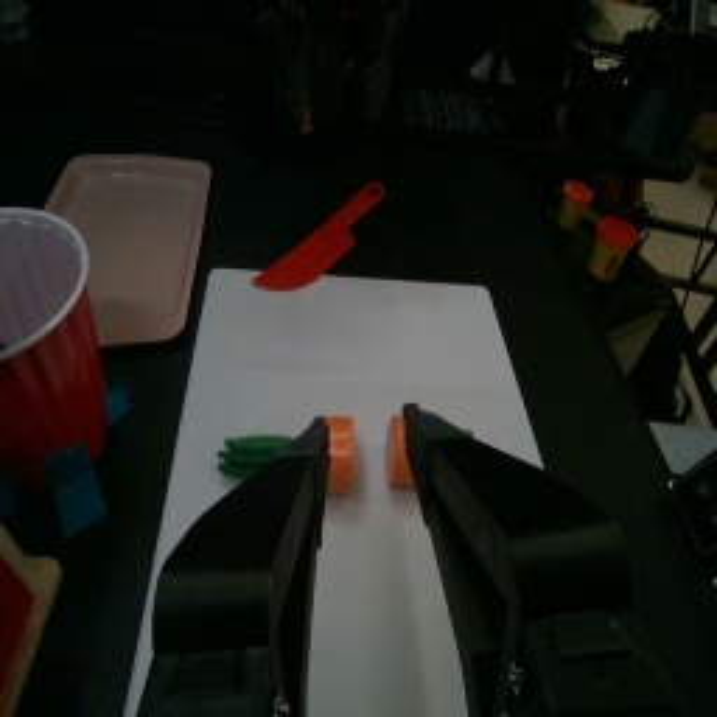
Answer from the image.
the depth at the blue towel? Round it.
No blue towel in view.
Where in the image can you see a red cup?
43,309
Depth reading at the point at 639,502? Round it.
Around 30 centimetres.
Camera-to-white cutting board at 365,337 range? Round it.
Around 35 centimetres.
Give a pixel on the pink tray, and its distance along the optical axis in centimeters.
127,203, 39 centimetres
